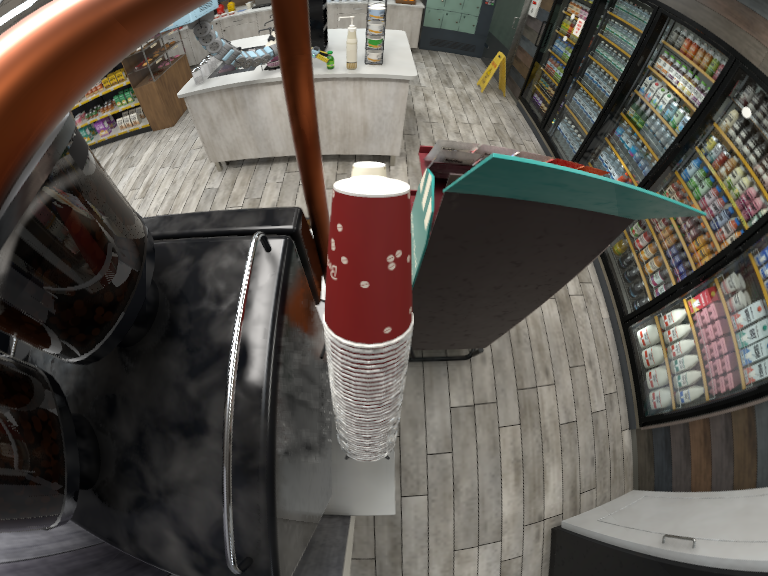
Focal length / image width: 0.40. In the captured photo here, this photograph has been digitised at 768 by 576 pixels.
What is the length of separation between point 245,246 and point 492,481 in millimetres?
1841

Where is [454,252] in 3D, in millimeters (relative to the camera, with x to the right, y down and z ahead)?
(175, -88, 735)

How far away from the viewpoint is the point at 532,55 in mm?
2660

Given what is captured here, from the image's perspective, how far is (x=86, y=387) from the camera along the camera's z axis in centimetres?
21.5

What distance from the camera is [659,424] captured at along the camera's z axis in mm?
1301

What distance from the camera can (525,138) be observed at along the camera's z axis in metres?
2.935

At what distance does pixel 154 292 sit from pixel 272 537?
0.273m

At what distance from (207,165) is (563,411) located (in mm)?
3624

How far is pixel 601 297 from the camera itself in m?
2.068

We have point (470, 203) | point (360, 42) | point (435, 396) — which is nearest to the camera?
point (470, 203)

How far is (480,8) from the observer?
318.8 centimetres

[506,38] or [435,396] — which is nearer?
[435,396]

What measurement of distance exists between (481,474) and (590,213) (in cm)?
156.2

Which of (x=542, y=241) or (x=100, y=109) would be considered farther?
(x=100, y=109)

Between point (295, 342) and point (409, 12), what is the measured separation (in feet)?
16.507

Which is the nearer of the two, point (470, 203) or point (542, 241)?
point (470, 203)

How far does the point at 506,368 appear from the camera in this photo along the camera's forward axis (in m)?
1.783

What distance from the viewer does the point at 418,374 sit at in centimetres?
174.3

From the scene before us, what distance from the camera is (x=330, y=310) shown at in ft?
0.898

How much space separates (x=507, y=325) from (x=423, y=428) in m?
0.787

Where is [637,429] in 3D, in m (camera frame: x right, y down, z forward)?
(1.865, 1.041, 1.507)

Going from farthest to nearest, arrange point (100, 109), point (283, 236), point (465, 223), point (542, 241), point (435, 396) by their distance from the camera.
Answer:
point (100, 109), point (435, 396), point (542, 241), point (465, 223), point (283, 236)

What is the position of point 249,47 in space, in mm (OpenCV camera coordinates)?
(-1226, -2193, 1962)
